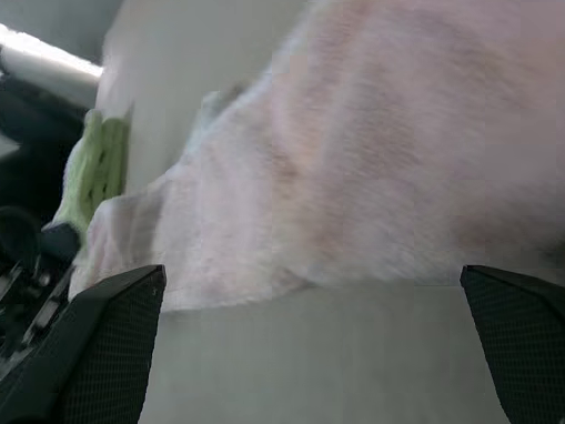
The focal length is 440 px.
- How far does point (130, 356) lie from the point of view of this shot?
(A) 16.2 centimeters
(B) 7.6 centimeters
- (B) 7.6 centimeters
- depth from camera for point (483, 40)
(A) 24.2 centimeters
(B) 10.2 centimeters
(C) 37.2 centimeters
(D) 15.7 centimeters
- (B) 10.2 centimeters
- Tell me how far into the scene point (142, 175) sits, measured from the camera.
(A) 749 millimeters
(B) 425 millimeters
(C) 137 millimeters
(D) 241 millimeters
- (B) 425 millimeters
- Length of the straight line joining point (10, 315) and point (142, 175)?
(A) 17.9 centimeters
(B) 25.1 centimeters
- (A) 17.9 centimeters
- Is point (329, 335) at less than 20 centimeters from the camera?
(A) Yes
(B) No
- (A) Yes
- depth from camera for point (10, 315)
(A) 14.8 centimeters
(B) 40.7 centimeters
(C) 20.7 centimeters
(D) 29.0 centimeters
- (D) 29.0 centimeters
